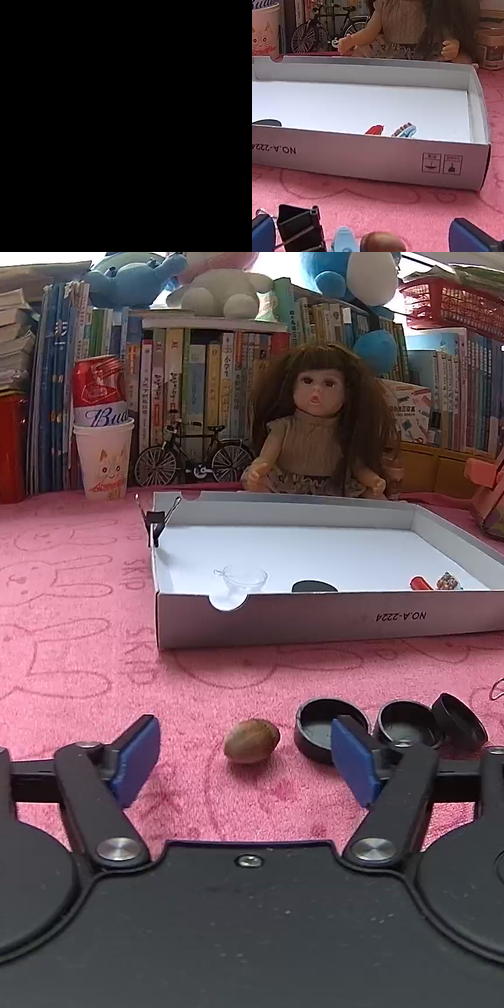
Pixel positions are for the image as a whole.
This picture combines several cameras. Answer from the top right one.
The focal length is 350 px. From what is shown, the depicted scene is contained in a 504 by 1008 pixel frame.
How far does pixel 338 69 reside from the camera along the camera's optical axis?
0.46m

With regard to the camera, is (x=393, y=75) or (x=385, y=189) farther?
(x=393, y=75)

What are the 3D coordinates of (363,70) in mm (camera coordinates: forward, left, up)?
(456, 18, 72)

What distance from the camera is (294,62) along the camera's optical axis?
474 mm

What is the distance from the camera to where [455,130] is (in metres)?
0.33

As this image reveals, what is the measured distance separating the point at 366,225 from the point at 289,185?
69 mm

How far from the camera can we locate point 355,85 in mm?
452

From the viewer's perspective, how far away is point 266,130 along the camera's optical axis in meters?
0.25

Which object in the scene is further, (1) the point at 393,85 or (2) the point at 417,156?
(1) the point at 393,85

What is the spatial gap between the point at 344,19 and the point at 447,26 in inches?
8.87

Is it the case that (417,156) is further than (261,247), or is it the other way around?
(417,156)

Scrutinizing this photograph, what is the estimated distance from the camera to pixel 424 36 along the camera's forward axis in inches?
20.35

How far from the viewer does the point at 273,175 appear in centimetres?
25.2

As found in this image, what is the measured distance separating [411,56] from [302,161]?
32.7 centimetres

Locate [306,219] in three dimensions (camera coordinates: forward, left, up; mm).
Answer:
(168, 35, -46)

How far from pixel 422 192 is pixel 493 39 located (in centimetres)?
37.3

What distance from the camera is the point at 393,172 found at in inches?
9.54
